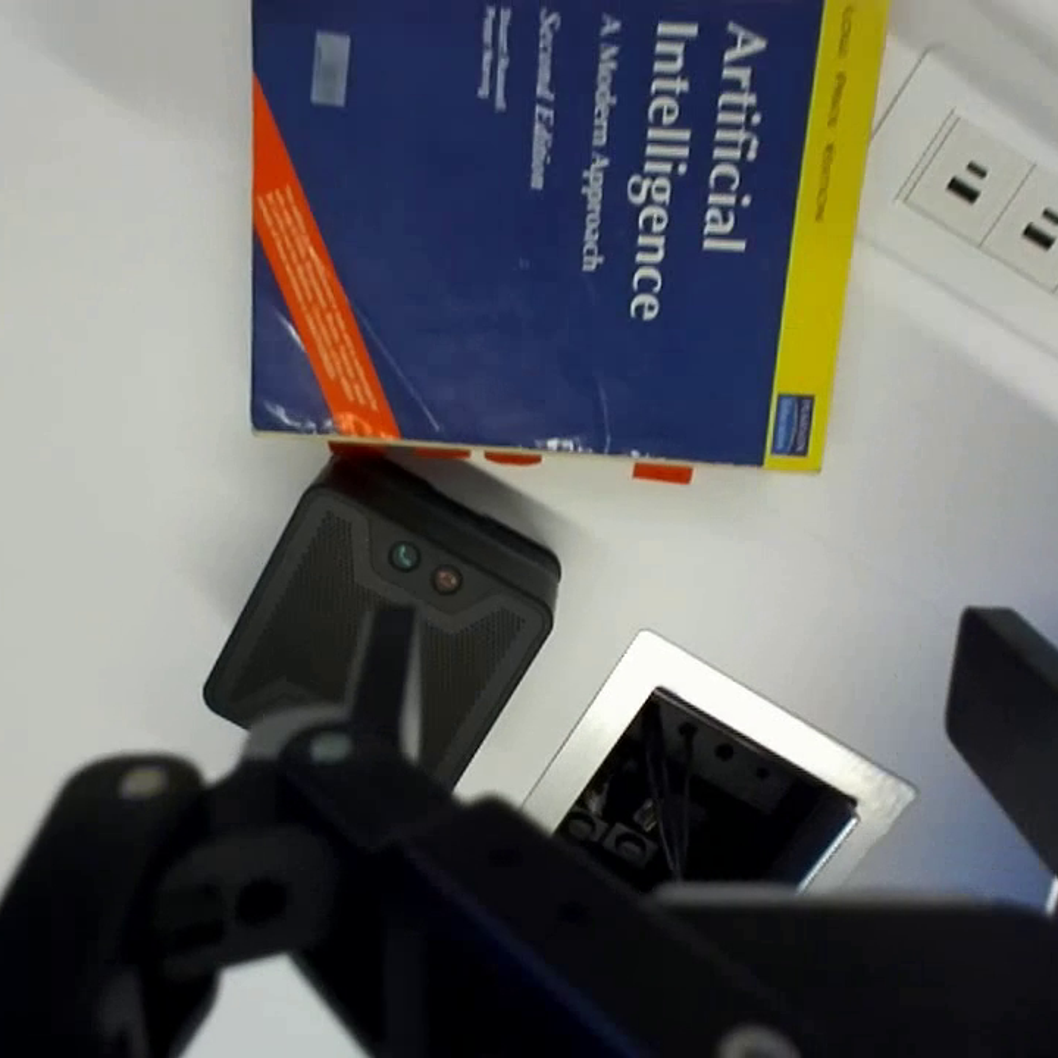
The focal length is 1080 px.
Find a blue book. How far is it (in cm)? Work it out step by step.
Pixel: (556, 174)
Endpoints: (255, 232), (853, 235)
Size in pixels = √((853 - 255)² + (235 - 232)²) = 598 px
Real size ≈ 24.5 cm
Depth = focal length · real size / size in pixels = 1080 · 24.5 / 598 = 44.2 cm
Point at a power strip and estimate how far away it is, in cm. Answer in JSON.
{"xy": [986, 210], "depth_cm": 47.1}
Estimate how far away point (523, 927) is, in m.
0.083
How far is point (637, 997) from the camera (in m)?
0.074
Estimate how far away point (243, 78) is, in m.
0.463
